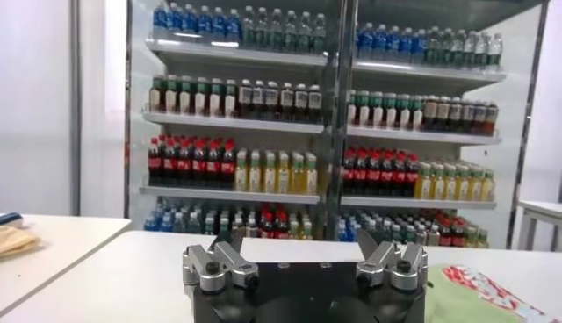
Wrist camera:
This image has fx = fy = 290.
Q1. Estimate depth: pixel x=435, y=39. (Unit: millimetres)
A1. 1543 mm

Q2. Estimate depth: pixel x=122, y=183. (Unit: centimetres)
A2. 203.9 cm

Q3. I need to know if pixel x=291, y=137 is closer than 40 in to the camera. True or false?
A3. False

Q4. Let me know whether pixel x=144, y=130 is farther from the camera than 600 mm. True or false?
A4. True

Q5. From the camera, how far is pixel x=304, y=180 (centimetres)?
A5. 149.4 cm

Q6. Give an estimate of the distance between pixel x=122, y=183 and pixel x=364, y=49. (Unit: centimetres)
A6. 180.9 cm

